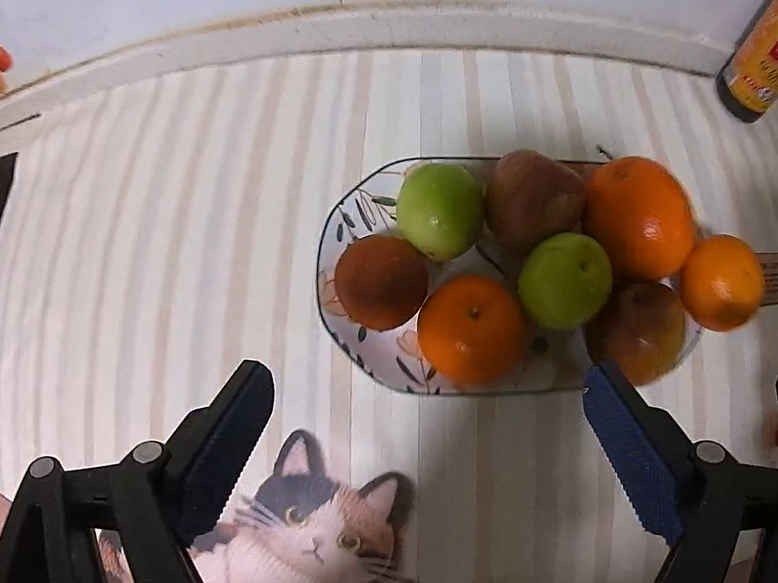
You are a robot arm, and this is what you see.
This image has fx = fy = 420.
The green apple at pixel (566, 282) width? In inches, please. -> Close to 2.1 in.
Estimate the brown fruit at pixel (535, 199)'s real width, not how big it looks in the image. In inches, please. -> 2.3 in
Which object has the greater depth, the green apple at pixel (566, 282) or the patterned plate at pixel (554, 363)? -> Probably the patterned plate.
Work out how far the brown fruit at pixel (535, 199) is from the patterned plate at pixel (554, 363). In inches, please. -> That's roughly 4.1 in.
